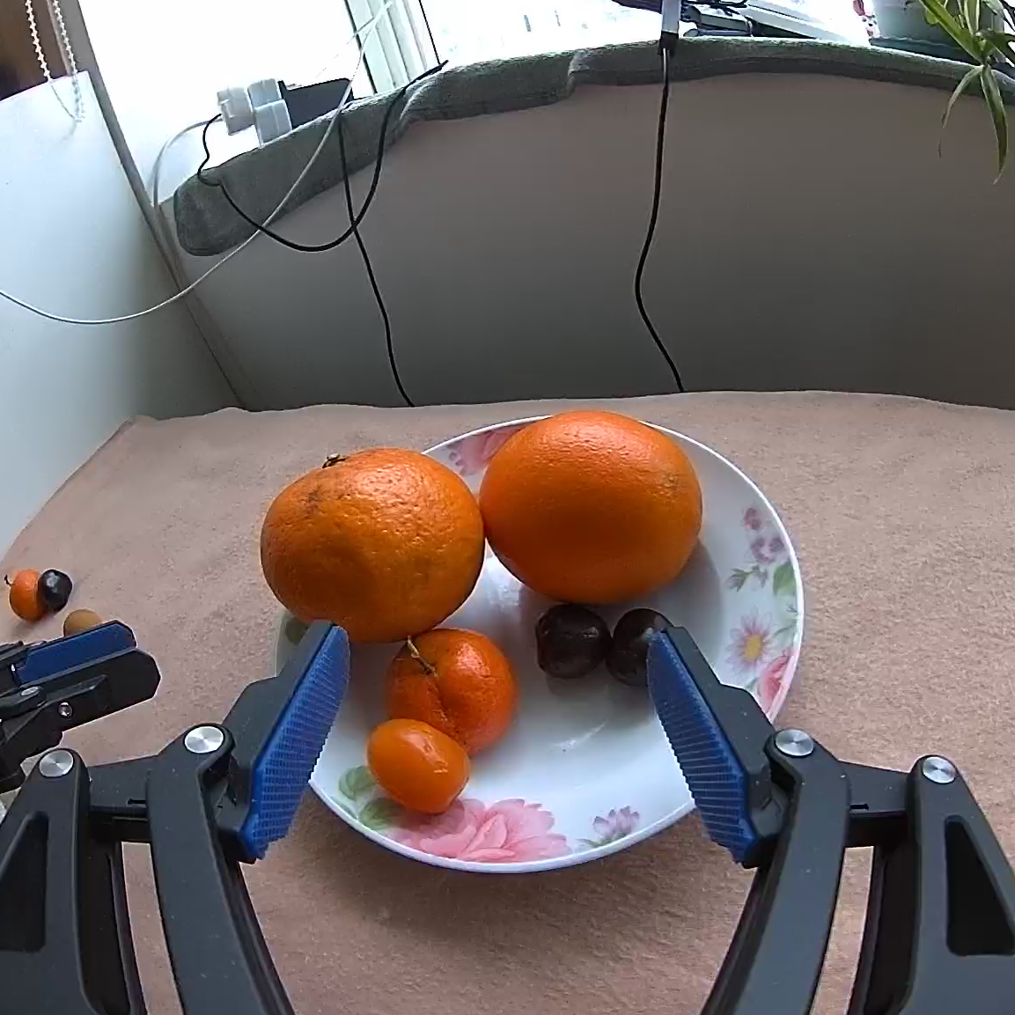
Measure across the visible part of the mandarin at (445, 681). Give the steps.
Real span ≈ 3.9 cm
Edges: (392, 658), (514, 711)
Apparent span = √((514 − 392)² + (711 − 658)²) = 133 px
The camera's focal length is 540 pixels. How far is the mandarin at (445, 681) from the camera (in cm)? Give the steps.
Distance from the camera = focal length × real span / apparent span = 540 × 3.9 / 133 = 15.8 cm
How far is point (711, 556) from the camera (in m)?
0.172
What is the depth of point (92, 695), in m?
0.129
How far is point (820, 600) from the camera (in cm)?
16.7
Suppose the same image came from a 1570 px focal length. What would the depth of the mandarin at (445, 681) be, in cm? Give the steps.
Distance from the camera = focal length × real span / apparent span = 1570 × 3.9 / 133 = 46.0 cm
